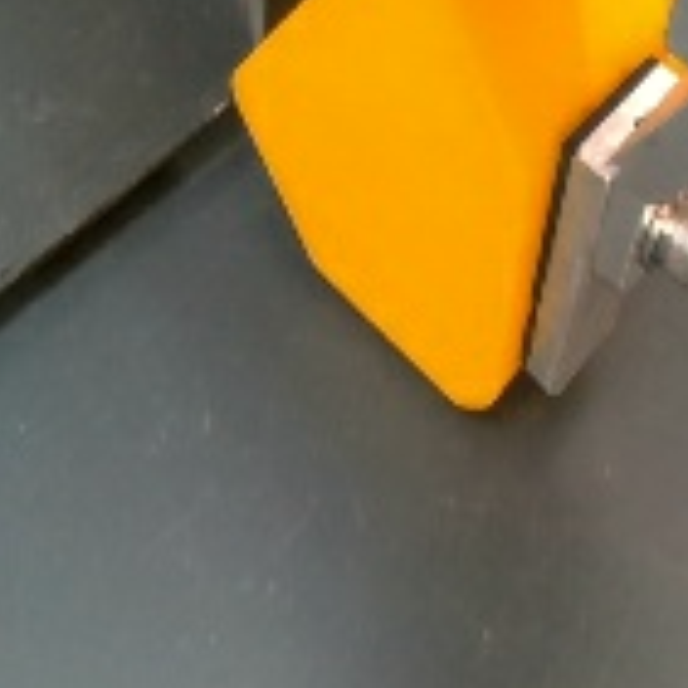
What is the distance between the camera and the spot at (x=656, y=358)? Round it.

6 inches

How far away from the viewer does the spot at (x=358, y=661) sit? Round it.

5 inches

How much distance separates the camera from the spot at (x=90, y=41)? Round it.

6 inches

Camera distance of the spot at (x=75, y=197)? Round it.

6 inches

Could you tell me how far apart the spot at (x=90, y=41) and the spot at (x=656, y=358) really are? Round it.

5 inches

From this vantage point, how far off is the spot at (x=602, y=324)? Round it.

5 inches

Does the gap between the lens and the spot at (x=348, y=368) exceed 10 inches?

Nope

